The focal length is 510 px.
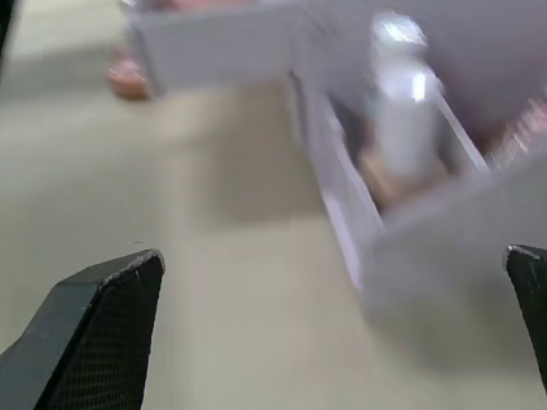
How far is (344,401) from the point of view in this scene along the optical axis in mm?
223

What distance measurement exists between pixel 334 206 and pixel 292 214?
25 mm

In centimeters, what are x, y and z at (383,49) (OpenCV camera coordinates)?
(5.0, -7.1, 23.3)

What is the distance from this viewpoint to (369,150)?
0.780ft

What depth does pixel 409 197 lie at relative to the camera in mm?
219

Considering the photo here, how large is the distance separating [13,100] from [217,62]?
0.239m

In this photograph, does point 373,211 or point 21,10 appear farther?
point 21,10

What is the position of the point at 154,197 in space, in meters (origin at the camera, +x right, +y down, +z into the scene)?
(-0.076, -0.005, 0.329)

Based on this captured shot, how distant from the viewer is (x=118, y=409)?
0.247ft

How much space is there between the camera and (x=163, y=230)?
309 millimetres

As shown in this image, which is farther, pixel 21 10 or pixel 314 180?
pixel 21 10

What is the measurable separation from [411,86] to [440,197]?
0.046 metres

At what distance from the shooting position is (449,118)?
210 mm

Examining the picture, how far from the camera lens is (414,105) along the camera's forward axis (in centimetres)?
20.1

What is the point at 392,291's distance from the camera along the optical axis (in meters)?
0.251

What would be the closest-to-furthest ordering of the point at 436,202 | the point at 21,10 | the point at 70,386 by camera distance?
1. the point at 70,386
2. the point at 436,202
3. the point at 21,10

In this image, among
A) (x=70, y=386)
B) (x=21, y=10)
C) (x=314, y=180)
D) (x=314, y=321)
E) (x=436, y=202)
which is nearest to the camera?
(x=70, y=386)

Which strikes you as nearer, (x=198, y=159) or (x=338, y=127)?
(x=338, y=127)

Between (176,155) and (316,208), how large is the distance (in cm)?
11.2

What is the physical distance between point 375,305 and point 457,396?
57 mm

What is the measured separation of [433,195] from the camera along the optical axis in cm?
20.9

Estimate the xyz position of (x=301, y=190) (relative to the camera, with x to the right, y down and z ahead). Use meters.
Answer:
(0.018, -0.008, 0.313)

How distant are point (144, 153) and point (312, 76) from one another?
137 millimetres
